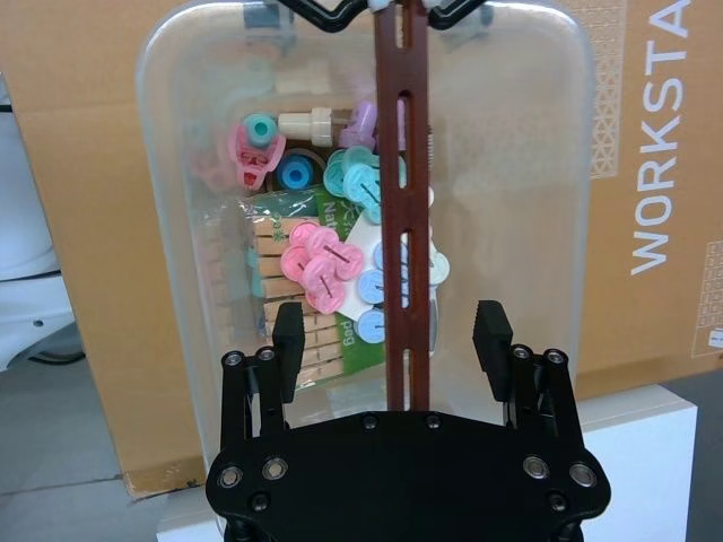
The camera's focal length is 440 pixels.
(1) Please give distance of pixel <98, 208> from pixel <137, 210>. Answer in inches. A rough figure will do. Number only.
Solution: 1
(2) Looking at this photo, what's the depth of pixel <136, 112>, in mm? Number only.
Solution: 302
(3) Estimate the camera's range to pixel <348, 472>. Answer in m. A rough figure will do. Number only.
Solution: 0.11
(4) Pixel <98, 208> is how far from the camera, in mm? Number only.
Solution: 314
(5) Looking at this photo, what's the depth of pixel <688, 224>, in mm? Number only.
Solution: 414
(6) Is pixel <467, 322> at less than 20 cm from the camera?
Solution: nope
